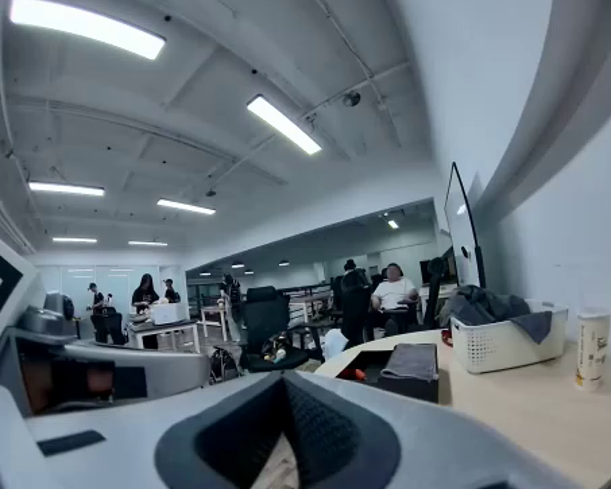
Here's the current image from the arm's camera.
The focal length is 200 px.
What's the distance to the spot at (471, 252) from the camera position? 1.23 m
Estimate depth: the spot at (120, 248). 4.49 m
Work out which of the spot at (352, 162) and the spot at (302, 356) is closer to the camera. the spot at (302, 356)
Tell me the distance between the spot at (364, 253) and the spot at (352, 162). 2.03 m
I need to know which of the spot at (337, 268) and the spot at (202, 232) is farther from the camera. the spot at (202, 232)
